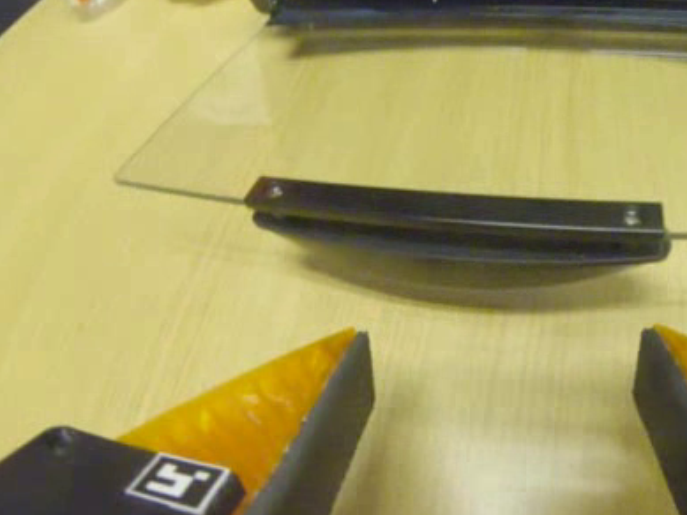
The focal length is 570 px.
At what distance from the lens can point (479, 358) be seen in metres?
0.189

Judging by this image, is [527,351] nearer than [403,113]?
Yes

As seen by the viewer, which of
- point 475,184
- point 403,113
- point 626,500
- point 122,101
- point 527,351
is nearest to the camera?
point 626,500

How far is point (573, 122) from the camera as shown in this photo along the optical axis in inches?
9.49

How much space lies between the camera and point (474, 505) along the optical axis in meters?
0.159

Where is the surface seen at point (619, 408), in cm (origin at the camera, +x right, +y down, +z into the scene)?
(8.1, 6.0, 16.2)

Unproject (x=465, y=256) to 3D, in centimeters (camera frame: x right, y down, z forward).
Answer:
(3.9, 0.0, 18.2)

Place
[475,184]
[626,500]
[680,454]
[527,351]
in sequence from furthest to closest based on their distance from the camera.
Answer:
[475,184], [527,351], [626,500], [680,454]

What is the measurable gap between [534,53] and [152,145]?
0.228m

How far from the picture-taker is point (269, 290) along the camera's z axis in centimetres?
23.4

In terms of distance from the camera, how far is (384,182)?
0.252m

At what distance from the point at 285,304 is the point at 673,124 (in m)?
0.195

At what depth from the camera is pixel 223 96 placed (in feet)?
1.074

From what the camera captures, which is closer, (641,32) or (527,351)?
(527,351)

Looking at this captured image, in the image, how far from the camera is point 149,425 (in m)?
0.113

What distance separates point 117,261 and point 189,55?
0.619ft

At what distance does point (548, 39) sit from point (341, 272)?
191 mm

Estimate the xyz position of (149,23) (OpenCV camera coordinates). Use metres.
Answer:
(-0.174, -0.202, 0.416)

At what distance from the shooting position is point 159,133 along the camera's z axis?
0.324 metres

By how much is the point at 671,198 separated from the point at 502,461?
0.136 metres

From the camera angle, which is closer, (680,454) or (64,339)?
(680,454)

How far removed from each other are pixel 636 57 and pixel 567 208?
16.1 centimetres

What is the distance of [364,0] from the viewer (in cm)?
29.9
